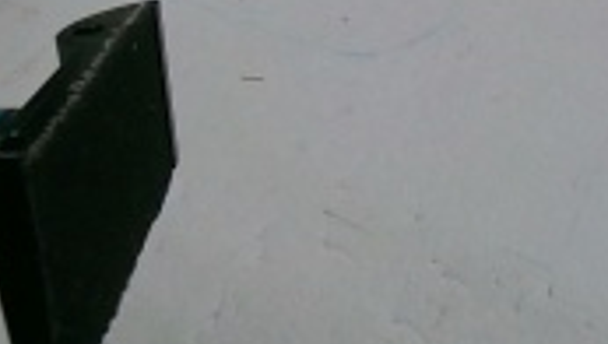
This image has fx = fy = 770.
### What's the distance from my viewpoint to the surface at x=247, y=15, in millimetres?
285mm

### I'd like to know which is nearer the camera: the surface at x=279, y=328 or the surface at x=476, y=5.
the surface at x=279, y=328

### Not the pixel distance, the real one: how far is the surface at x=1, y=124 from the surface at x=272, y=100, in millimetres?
174mm

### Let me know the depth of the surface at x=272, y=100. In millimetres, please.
254mm

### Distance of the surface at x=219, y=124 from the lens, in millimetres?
248mm

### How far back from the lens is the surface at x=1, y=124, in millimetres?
82mm

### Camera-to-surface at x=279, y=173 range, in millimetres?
232mm

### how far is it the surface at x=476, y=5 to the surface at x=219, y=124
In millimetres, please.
110mm

